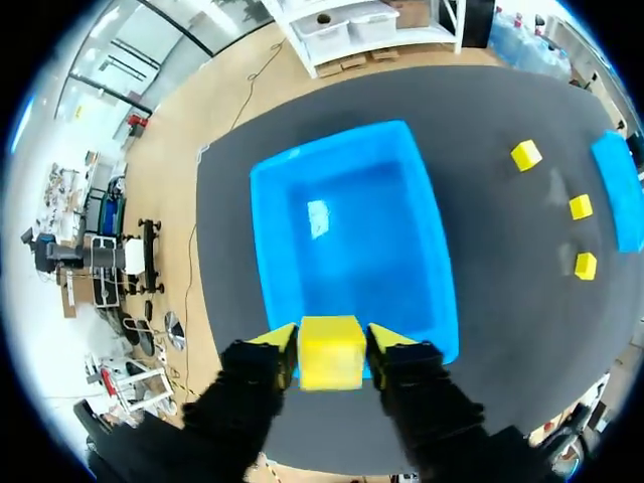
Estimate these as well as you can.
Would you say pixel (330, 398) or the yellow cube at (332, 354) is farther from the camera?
pixel (330, 398)

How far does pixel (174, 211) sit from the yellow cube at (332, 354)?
187.4 centimetres

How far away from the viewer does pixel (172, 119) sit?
159.7 centimetres

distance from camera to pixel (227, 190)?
30.5 centimetres

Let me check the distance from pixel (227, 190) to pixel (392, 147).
25.5 centimetres

